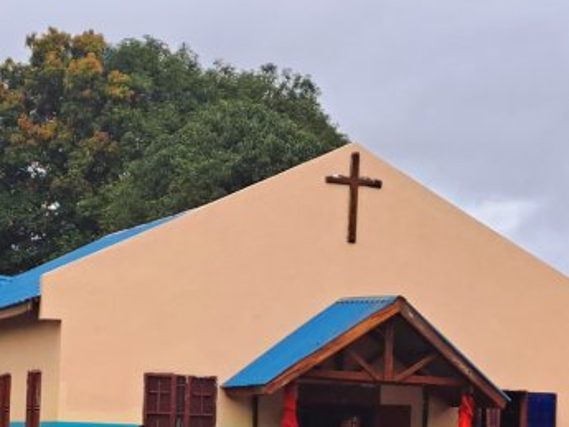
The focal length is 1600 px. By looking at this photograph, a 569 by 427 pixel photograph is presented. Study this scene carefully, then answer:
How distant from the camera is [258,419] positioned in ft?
84.5

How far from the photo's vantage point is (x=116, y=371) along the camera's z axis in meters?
25.1

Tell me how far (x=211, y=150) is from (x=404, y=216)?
478 inches

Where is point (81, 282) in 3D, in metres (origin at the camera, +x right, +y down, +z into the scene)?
(-3.18, 1.08, 25.00)

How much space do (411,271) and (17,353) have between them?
687cm

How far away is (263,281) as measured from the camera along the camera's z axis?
26415 mm

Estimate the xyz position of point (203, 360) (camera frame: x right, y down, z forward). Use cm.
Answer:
(-130, 237, 2582)

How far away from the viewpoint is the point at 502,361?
2807 centimetres

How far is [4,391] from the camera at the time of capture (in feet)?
89.9

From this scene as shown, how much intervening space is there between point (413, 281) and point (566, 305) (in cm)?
303

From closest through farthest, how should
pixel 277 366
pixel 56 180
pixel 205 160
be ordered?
pixel 277 366
pixel 205 160
pixel 56 180

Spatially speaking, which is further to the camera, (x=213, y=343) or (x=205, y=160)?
(x=205, y=160)

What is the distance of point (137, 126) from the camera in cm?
4900

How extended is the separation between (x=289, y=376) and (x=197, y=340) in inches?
91.1

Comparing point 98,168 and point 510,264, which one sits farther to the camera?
point 98,168

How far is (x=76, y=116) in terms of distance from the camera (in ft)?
163

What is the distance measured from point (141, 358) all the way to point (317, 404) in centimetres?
340

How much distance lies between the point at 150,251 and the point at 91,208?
2171 centimetres

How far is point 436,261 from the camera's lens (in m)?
27.8

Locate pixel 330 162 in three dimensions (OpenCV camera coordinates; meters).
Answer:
(0.77, -0.85, 27.06)

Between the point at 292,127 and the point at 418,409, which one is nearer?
the point at 418,409

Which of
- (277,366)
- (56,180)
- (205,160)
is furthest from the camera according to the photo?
(56,180)

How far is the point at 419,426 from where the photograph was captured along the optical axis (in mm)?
26953
